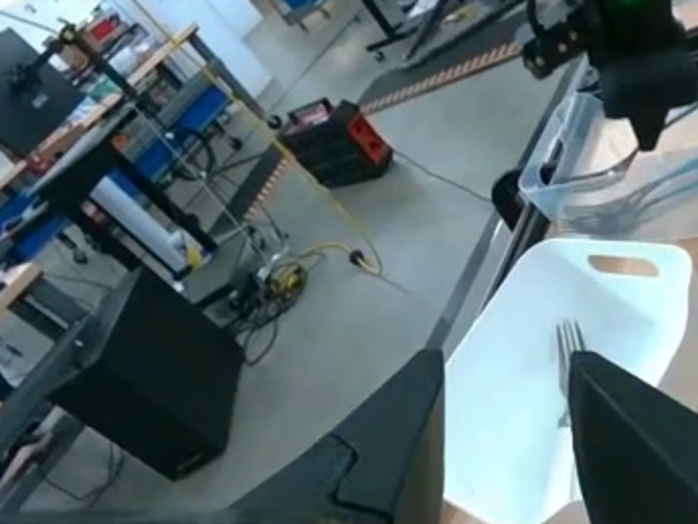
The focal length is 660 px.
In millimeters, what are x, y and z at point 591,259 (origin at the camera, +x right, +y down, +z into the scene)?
(176, -2, 456)

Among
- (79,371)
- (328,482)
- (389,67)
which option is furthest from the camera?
(389,67)

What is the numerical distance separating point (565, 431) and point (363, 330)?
1.989 m

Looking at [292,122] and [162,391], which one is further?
[292,122]

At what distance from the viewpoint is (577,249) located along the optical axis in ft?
1.454

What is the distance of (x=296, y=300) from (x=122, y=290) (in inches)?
27.94

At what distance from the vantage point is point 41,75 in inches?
123.28

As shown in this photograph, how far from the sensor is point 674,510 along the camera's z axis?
6.3 cm

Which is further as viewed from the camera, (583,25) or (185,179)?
(185,179)

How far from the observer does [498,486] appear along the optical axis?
43.1cm

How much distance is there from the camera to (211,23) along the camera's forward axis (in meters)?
5.665

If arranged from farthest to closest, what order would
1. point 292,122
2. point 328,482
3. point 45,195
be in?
point 292,122, point 45,195, point 328,482

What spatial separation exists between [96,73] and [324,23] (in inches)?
101.84

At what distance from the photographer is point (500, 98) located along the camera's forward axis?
3060mm

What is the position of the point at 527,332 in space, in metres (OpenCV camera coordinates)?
(0.131, 0.052, 0.467)

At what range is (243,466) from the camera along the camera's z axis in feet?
7.483

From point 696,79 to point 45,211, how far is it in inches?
121.60

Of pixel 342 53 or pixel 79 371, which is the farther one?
pixel 342 53

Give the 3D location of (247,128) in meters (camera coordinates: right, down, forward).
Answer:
(-0.743, -1.012, 5.130)

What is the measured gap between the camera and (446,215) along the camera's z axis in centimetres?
261.8

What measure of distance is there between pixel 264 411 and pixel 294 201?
1.647m

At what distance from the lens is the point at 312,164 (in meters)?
3.480

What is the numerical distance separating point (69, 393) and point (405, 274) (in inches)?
46.81
